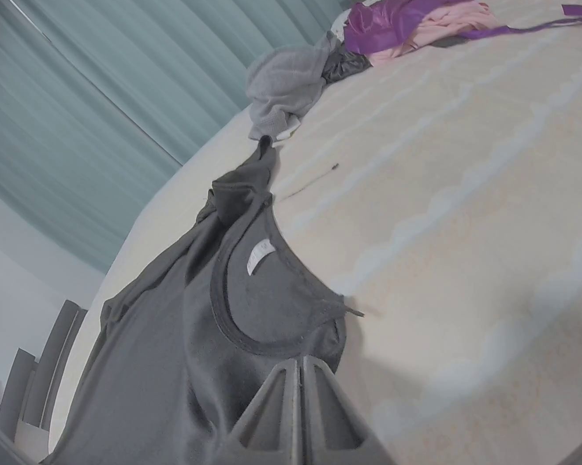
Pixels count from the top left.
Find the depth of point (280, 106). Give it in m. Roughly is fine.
Looking through the camera, point (280, 106) is about 0.34 metres away.
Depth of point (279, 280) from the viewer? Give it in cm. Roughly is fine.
The camera is separated from point (279, 280) by 16 centimetres.
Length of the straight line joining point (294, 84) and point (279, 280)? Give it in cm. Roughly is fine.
As the crow flies, point (294, 84) to point (279, 280) is 37 centimetres.
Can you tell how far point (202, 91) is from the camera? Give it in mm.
Measured from the camera, point (202, 91) is 1272 millimetres away.
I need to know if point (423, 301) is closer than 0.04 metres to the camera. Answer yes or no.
no
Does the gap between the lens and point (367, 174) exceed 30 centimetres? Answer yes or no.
no
